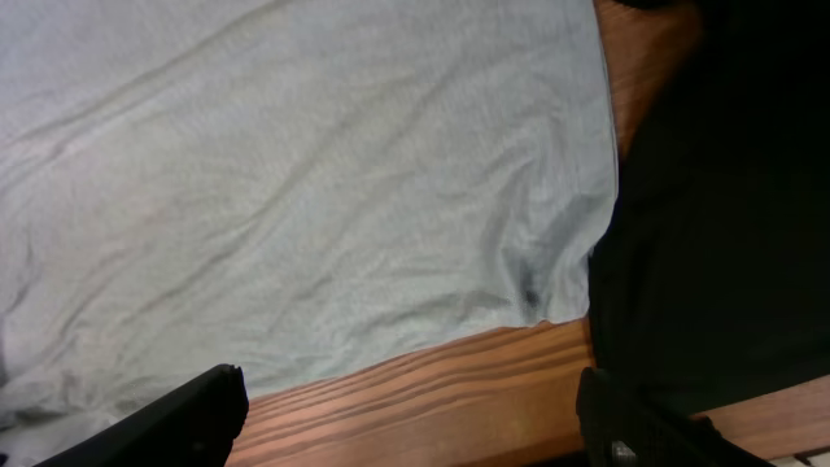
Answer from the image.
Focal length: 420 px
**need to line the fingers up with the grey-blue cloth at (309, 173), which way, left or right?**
left

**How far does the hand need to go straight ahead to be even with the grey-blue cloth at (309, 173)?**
21.3 centimetres

